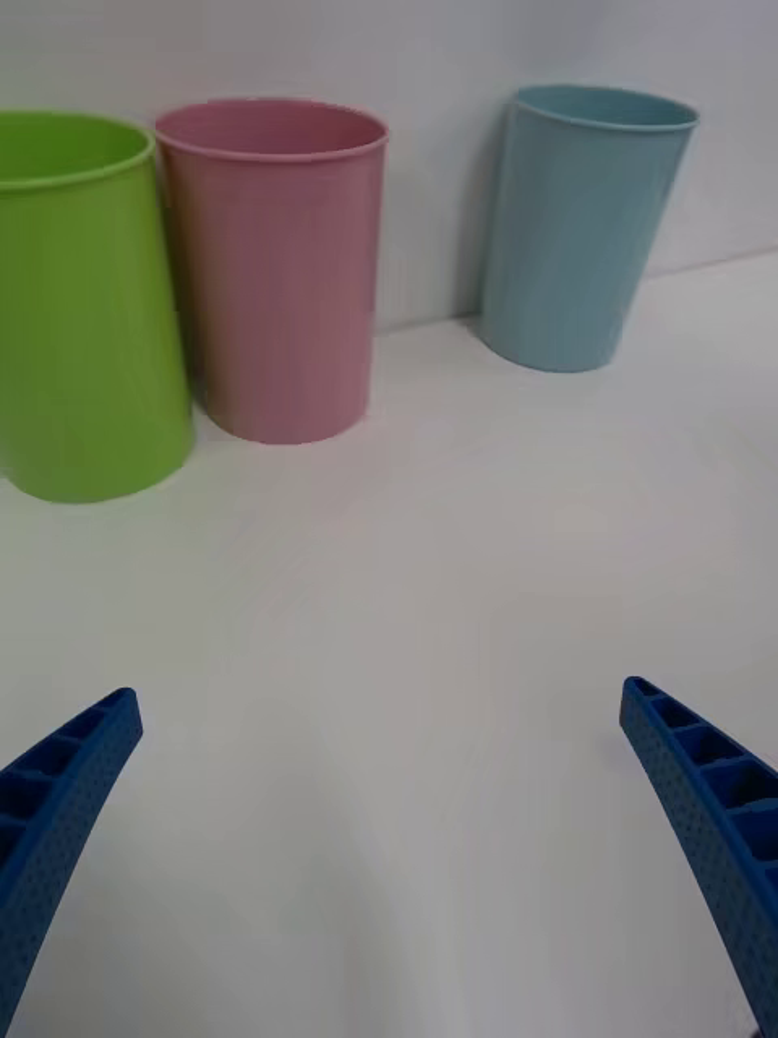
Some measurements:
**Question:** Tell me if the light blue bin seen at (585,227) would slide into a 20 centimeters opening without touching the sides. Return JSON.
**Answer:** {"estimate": true}

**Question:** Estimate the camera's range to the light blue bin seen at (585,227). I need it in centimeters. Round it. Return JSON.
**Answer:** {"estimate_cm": 55}

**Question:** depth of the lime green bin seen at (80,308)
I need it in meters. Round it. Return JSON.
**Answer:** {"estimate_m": 0.38}

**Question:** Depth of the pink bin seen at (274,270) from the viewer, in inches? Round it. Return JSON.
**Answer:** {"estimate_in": 17}

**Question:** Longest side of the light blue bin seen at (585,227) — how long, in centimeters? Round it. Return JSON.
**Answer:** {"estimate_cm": 27}

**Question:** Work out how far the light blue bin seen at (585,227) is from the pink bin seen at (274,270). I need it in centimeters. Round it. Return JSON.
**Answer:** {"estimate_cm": 29}

